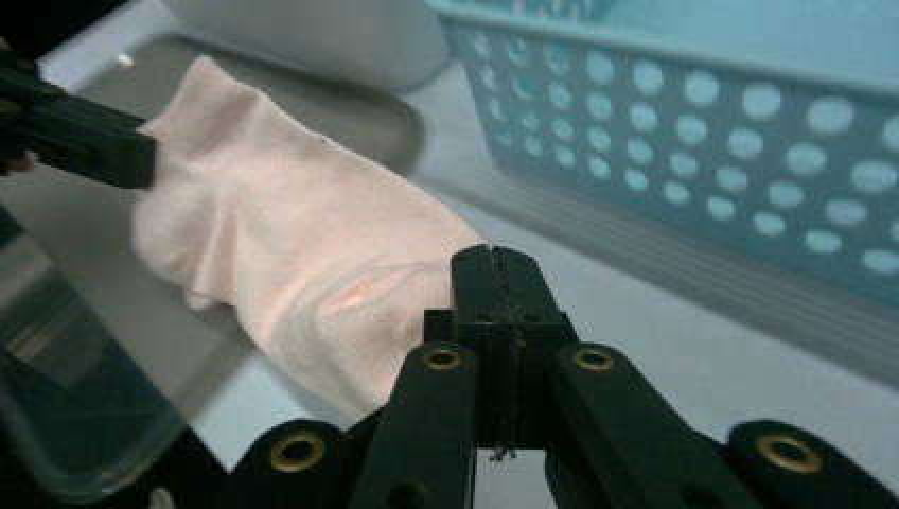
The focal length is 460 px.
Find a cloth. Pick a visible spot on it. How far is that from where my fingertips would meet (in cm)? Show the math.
Where the fingertips would meet: pixel (484, 281), depth ~ 11.2 cm
Cloth: pixel (291, 234), depth ~ 16.8 cm
Forward = object depth - fingertip depth = 16.8 - 11.2 = 5.6 cm
Right of the fingertips ~ -6.6 cm
Down from the fingertips ~ -1.4 cm
Straight-line distance = sqrt(forward**2 + right**2 + down**2) = sqrt(5.6**2 + (-6.6)**2 + (-1.4)**2) = 8.8 cm
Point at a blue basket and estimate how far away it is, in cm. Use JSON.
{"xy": [745, 151], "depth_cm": 13.3}
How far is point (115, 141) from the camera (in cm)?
17.6
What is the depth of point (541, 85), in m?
0.16
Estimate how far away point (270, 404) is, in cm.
18.1
